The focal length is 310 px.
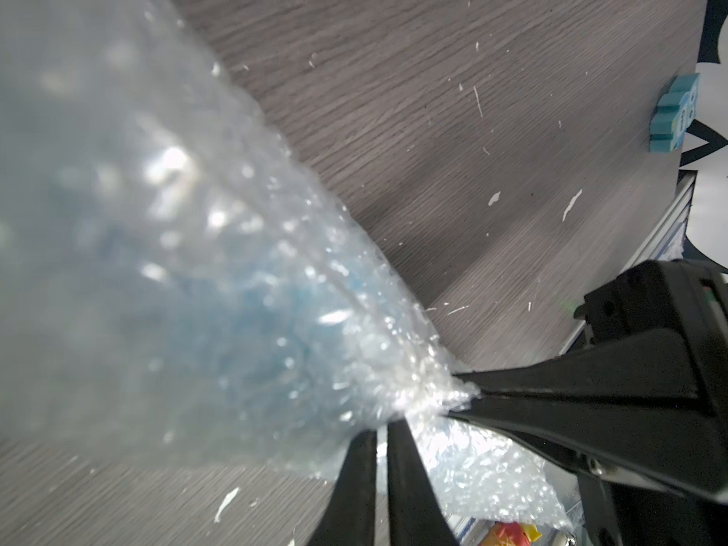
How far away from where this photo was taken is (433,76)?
0.14m

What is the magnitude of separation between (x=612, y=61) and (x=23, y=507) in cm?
39.6

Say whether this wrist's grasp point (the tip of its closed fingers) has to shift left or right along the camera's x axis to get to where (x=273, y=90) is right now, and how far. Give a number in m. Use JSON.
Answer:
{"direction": "left", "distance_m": 0.034}

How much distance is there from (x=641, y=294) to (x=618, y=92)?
233 mm

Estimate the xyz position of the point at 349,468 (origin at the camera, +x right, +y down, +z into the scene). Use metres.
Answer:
(-0.003, 0.043, 0.074)

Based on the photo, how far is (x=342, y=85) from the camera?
117 millimetres

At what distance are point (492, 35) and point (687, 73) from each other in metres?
0.36

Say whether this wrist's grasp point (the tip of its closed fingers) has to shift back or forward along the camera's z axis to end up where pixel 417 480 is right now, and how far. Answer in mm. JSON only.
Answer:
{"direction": "back", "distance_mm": 27}

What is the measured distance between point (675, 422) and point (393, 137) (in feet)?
0.43

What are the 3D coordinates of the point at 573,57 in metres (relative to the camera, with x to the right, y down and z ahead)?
(0.142, -0.137, 0.199)

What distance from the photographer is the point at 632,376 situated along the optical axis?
0.09 metres

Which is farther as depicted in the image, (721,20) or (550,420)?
(721,20)

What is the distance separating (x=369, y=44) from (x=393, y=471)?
13.7 cm

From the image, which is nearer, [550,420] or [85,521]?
[550,420]

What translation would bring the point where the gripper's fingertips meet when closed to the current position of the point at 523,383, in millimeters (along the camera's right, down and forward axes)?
(50, -14, 4)

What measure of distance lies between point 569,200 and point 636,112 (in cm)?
12.6

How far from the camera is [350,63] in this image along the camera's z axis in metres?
0.12

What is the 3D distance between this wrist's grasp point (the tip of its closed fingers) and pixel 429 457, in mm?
30

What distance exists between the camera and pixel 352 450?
79mm

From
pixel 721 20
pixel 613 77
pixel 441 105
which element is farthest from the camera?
pixel 721 20

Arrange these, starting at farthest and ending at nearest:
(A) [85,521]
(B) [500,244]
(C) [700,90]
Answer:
(C) [700,90], (B) [500,244], (A) [85,521]

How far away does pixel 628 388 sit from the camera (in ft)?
0.29

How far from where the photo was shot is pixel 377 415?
90 mm

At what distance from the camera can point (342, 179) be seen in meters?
0.13

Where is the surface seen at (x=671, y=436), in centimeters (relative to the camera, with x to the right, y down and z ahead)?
(8.3, 4.1, 8.1)

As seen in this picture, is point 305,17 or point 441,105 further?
point 441,105

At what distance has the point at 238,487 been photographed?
5.71 inches
